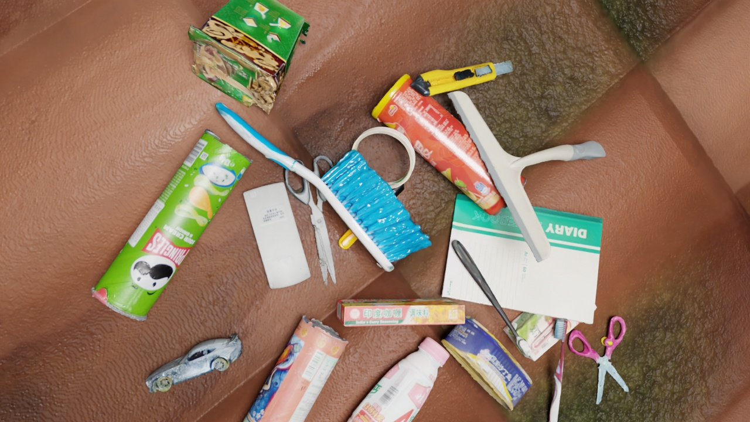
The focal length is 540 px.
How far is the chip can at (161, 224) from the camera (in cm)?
65.9
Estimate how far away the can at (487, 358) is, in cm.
71.9
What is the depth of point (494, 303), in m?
0.714
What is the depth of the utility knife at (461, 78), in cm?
72.8
